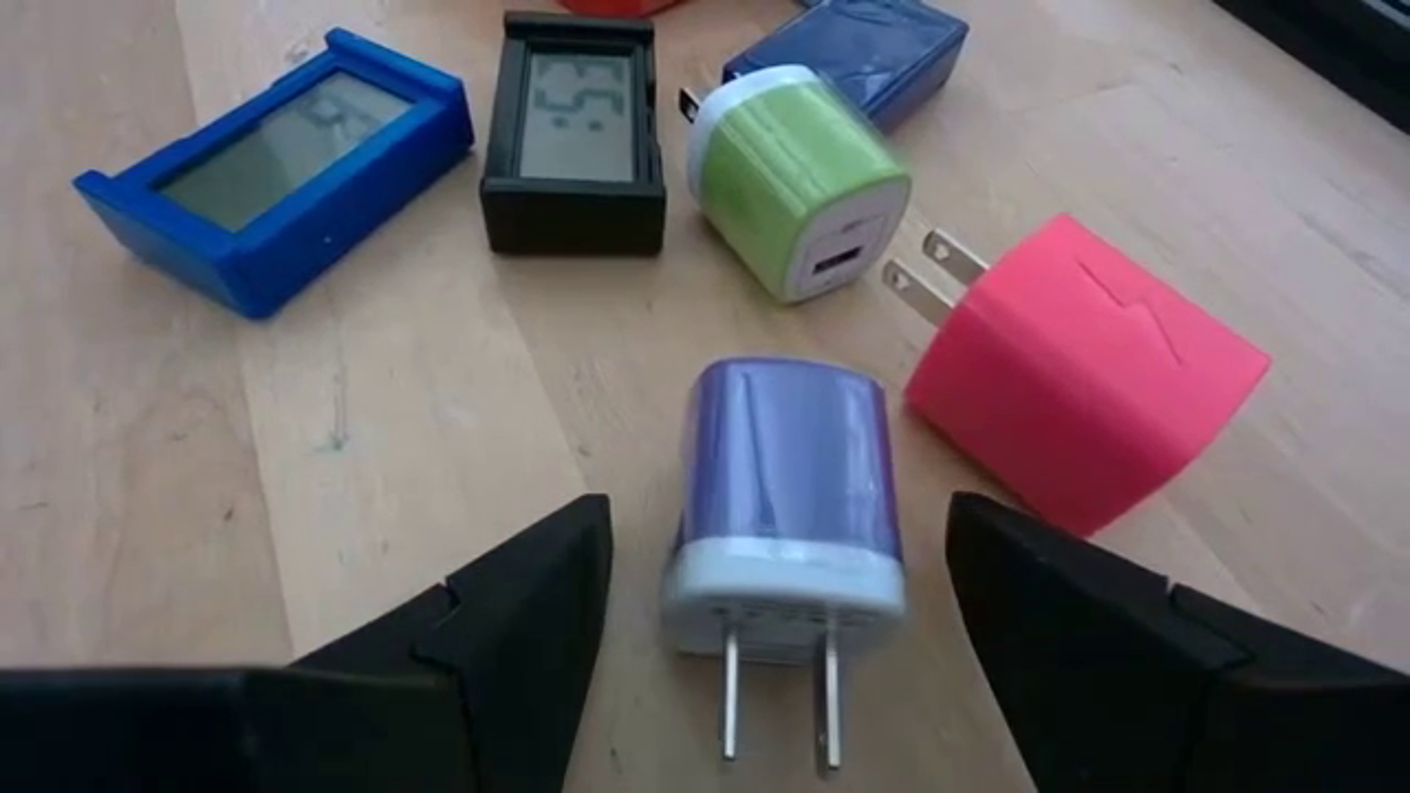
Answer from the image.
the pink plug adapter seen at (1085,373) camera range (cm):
10.1
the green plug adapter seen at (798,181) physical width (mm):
45
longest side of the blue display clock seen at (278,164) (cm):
6.7
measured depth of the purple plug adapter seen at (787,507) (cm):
8.7
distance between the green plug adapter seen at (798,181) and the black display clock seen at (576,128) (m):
0.052
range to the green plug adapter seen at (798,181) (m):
0.124
